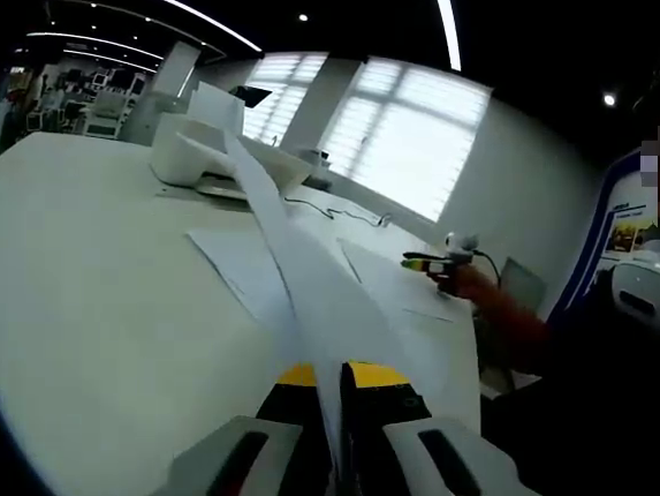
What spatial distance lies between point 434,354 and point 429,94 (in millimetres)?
2948

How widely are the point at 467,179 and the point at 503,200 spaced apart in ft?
1.482

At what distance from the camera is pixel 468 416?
0.178m

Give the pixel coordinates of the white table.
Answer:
(80,283)

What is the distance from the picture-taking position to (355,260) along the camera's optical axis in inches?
20.97

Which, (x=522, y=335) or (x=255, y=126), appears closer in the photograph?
(x=522, y=335)

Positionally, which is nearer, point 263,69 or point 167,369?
point 167,369

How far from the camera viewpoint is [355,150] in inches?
106.86

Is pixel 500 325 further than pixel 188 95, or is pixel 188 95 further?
pixel 188 95

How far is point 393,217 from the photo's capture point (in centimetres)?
254.8

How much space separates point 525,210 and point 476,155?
2.562ft

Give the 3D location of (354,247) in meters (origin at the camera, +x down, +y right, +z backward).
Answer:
(-0.002, 0.064, -0.640)

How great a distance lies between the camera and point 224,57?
12.688 ft

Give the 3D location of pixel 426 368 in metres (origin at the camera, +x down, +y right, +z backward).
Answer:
(0.142, 0.113, -0.245)

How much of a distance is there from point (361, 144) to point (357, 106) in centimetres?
55.3

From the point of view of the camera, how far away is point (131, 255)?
0.190 meters

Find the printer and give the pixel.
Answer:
(218, 156)

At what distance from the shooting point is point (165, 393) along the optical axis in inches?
3.95

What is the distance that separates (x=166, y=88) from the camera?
3361 millimetres
